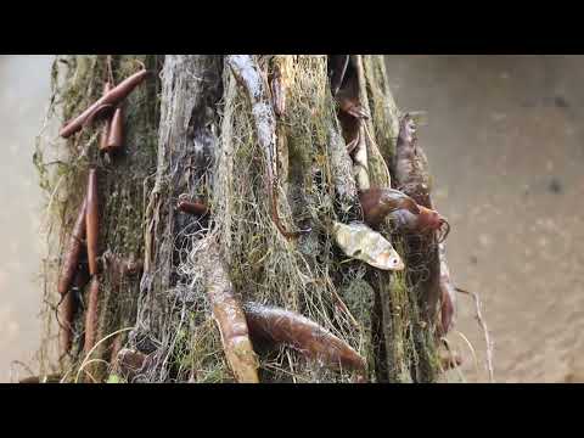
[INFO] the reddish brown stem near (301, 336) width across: 1.9 centimeters
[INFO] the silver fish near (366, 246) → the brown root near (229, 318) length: 9.7 centimeters
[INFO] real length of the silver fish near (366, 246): 5.0 centimeters
